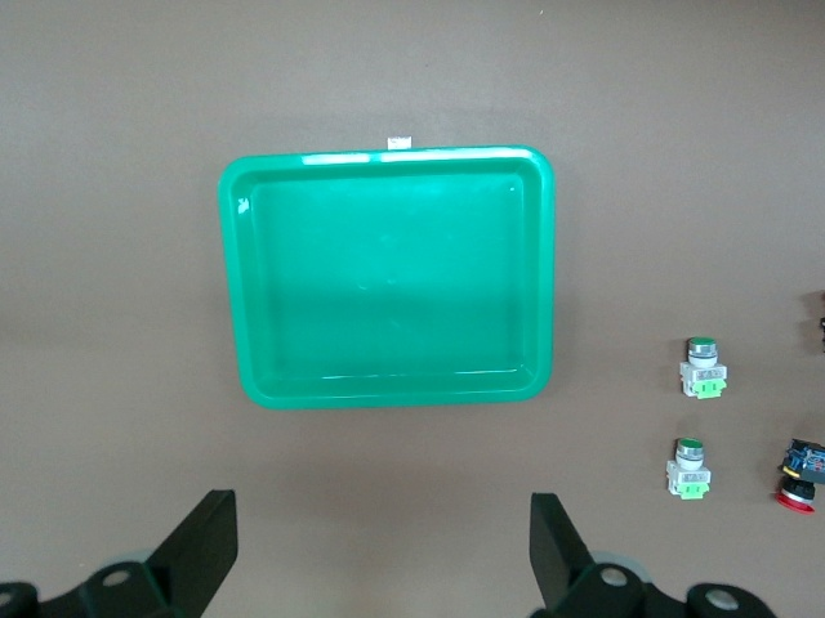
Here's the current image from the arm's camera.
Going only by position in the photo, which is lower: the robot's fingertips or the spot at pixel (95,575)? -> the spot at pixel (95,575)
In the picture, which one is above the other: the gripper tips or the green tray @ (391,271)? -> the green tray @ (391,271)
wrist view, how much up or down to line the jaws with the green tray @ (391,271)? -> up 0.076 m
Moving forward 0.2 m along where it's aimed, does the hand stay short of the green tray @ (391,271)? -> yes
